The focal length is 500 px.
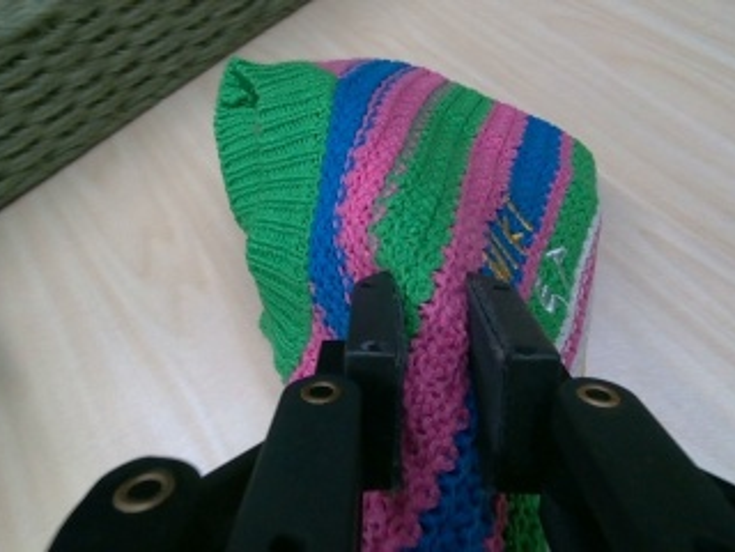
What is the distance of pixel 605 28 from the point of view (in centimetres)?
25.5

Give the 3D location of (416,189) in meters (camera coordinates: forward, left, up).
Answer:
(0.117, -0.012, 0.020)

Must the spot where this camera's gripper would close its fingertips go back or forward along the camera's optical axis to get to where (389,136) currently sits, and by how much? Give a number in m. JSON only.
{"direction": "forward", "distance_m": 0.021}

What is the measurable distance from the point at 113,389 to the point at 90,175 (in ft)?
0.447

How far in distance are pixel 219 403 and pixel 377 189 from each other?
14.2 centimetres

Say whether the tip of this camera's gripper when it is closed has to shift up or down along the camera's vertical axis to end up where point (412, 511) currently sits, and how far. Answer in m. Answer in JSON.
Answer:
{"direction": "down", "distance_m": 0.031}

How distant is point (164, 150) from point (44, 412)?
0.151m

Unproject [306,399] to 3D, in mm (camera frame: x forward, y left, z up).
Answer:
(67, 8, -17)

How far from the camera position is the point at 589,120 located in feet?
0.767

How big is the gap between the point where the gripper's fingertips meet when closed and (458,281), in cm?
1.4

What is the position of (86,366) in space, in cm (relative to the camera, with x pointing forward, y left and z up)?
(24.2, 13.5, -4.4)

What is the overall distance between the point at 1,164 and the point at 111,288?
104 millimetres

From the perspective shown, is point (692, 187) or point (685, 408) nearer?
point (685, 408)

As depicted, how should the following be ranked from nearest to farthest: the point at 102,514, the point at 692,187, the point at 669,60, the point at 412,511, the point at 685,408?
the point at 102,514
the point at 412,511
the point at 685,408
the point at 692,187
the point at 669,60

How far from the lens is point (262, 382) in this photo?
217mm

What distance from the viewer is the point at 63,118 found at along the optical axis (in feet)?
0.934

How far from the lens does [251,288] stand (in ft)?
0.782

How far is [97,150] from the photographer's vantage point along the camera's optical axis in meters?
0.304

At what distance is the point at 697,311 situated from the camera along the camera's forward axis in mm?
187

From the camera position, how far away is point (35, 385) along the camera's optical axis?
9.61 inches

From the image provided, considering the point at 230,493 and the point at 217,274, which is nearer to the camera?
the point at 230,493

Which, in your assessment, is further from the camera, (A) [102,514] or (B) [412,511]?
(B) [412,511]

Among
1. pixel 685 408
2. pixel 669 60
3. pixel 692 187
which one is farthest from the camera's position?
pixel 669 60

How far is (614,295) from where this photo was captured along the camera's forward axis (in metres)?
0.197

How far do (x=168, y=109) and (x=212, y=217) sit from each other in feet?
0.302

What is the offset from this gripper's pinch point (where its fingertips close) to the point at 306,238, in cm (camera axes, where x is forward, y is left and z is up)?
(1.8, 2.8, 1.6)

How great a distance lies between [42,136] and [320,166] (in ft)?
0.759
